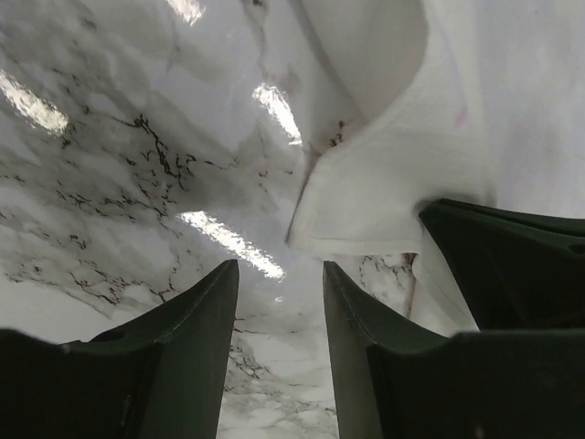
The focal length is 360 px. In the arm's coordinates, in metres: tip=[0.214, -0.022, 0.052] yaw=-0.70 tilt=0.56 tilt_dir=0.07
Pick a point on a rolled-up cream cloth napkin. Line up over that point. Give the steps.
Rolled-up cream cloth napkin: at (348, 197)
Where the gripper would land: (248, 224)
Error right in the image ≈ 0.057 m
Error up in the image ≈ 0.005 m
Image right, in the arm's axes = (cos(yaw), sin(yaw)) = (cos(-0.70), sin(-0.70)) = (0.765, -0.644)
Image up, in the arm's axes = (-sin(yaw), cos(yaw)) = (0.644, 0.765)
Move = error right × image right + error up × image up = 0.057 × (0.765, -0.644) + 0.005 × (0.644, 0.765) = (0.047, -0.033) m
Goal = tip + move = (0.214, -0.022) + (0.047, -0.033) = (0.261, -0.055) m
Distance to move = √(0.047² + (-0.033)²) = 0.057 m
Lined up before moving (within 0.02 m)? 0.057 ≥ 0.02, so no
